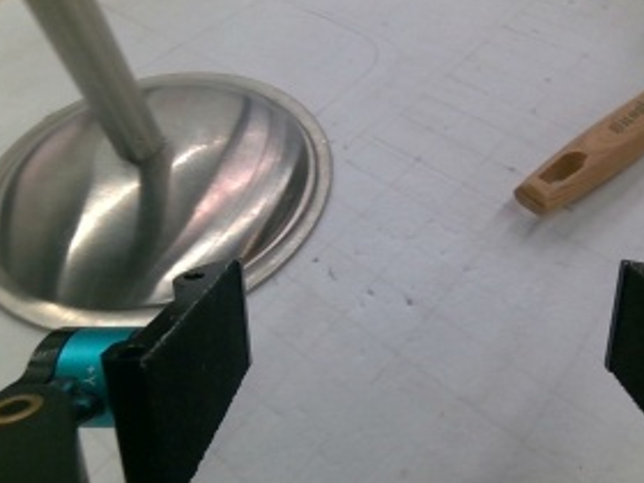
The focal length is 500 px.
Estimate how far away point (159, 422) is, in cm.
6.8
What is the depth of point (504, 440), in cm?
15.1
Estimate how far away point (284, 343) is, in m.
0.170
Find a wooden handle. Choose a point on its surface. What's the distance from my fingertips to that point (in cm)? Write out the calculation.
Where the fingertips would meet: pixel (422, 297), depth ≈ 11.4 cm
Wooden handle: pixel (638, 125), depth ≈ 20.3 cm
Ahead = object depth − fingertip depth = 20.3 − 11.4 = 8.9 cm
Right of the fingertips ≈ 9.6 cm
Down from the fingertips ≈ -6.5 cm
Total distance = √(ahead² + right² + down²) = √(8.9² + 9.6² + (-6.5)²) = 14.6 cm
